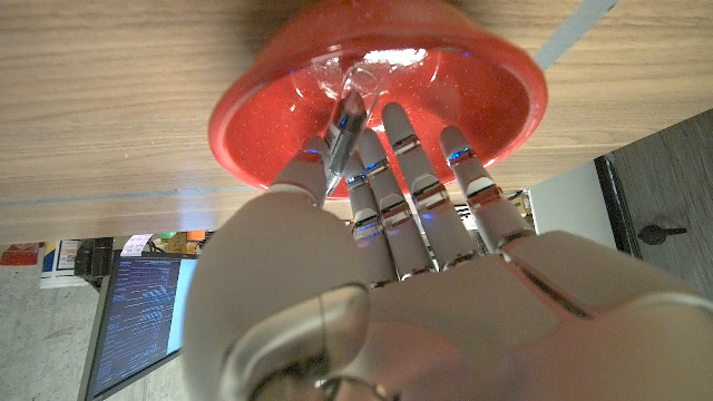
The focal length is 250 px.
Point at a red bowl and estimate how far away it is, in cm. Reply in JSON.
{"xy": [464, 81], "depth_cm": 14.4}
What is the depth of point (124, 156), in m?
0.223
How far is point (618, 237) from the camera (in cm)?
138.7
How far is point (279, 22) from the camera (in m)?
0.117
